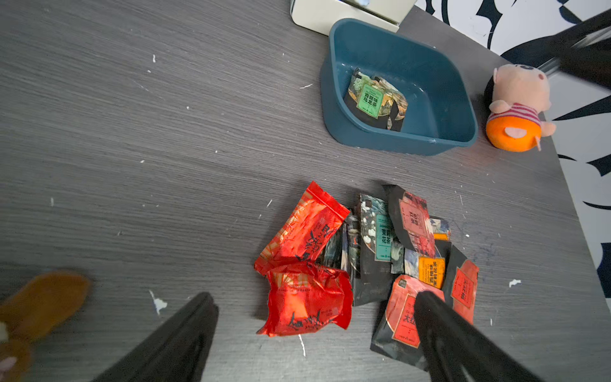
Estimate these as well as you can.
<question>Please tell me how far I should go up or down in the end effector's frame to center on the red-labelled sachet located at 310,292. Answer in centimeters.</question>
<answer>8.7 cm down</answer>
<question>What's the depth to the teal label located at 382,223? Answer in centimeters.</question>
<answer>25.2 cm</answer>
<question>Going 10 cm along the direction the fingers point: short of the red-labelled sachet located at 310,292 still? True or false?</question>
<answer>false</answer>
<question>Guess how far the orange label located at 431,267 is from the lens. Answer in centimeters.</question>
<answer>27.1 cm</answer>
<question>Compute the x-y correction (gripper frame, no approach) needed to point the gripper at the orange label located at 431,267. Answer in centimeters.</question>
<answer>15.5 cm right and 12.1 cm down</answer>
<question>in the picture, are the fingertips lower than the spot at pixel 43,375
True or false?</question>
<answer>false</answer>
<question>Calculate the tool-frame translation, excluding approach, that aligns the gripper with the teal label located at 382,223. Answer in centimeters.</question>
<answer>8.7 cm right and 6.3 cm down</answer>
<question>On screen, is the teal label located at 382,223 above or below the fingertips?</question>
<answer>above</answer>
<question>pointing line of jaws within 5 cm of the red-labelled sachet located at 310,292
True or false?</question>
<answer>false</answer>
